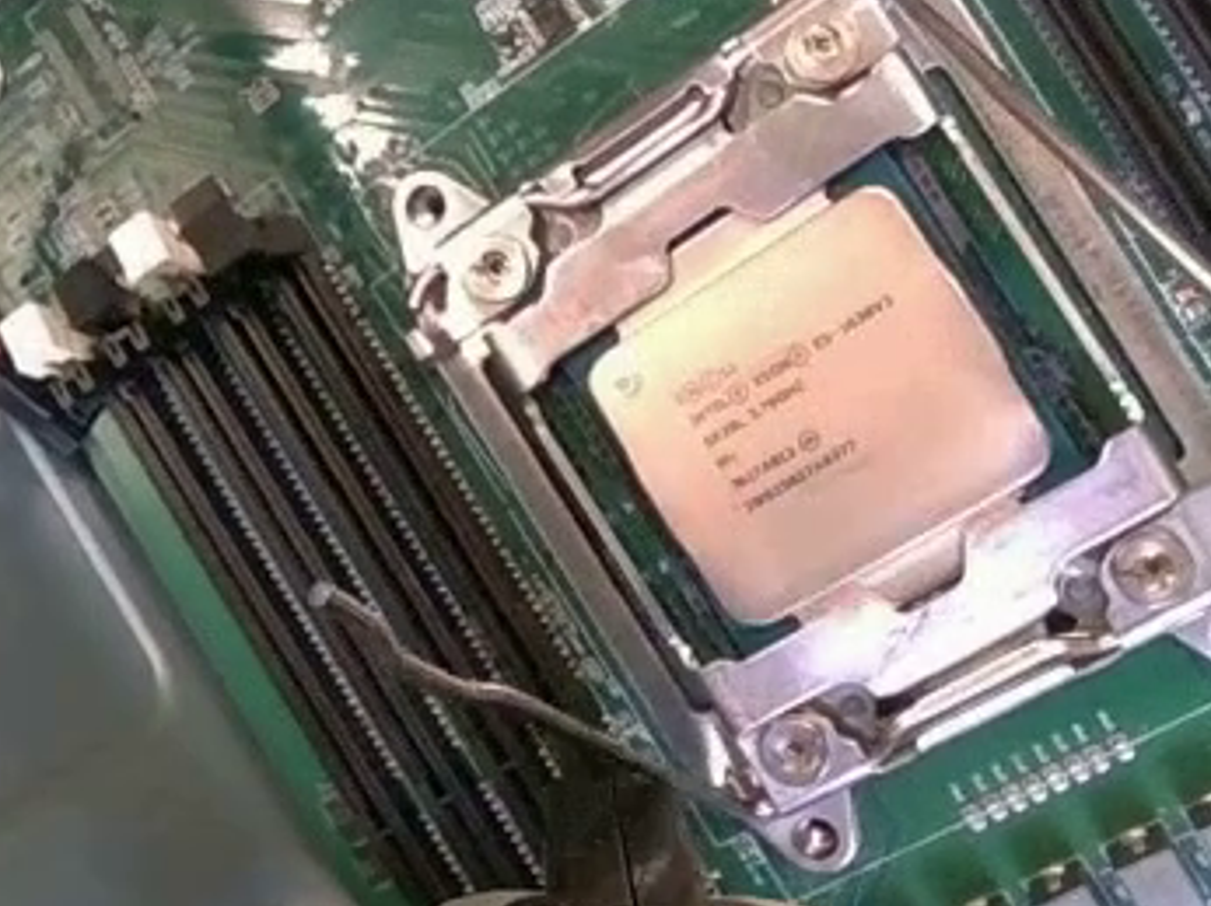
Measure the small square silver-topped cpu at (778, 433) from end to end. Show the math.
True size ~ 4.3 cm
Endpoints: (660, 508), (974, 310)
Size in pixels = sqrt((974 - 660)**2 + (508 - 310)**2) = 371 px
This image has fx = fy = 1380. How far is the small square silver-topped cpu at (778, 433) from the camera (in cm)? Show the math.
Depth = focal length * true size / size in pixels = 1380 * 4.3 / 371 = 16.0 cm
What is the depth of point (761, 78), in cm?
16.2
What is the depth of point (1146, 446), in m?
0.152
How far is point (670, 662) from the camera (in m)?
0.177
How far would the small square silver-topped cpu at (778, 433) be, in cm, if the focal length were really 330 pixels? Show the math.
Depth = focal length * true size / size in pixels = 330 * 4.3 / 371 = 3.8 cm
